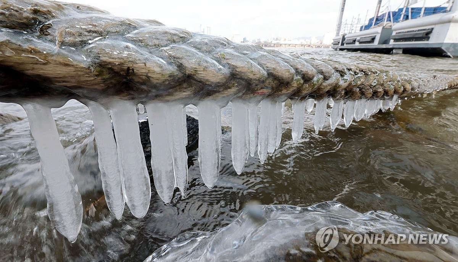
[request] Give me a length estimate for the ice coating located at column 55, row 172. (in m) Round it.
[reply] 0.19 m
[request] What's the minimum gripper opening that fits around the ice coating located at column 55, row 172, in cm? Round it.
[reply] 4 cm
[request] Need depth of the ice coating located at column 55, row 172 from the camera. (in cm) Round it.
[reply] 32 cm
